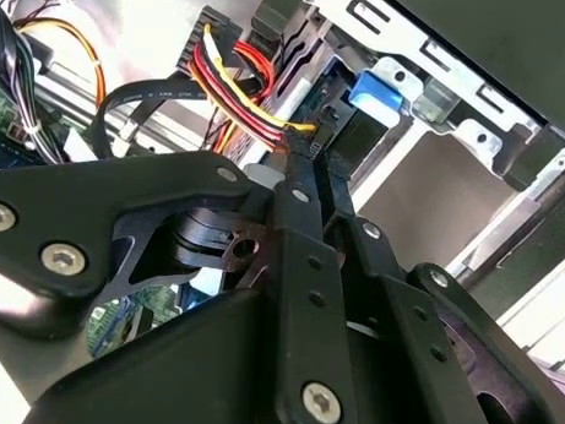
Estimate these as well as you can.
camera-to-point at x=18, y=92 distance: 216 millimeters
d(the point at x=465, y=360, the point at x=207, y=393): 62 millimeters
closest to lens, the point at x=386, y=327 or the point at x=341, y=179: The point at x=386, y=327
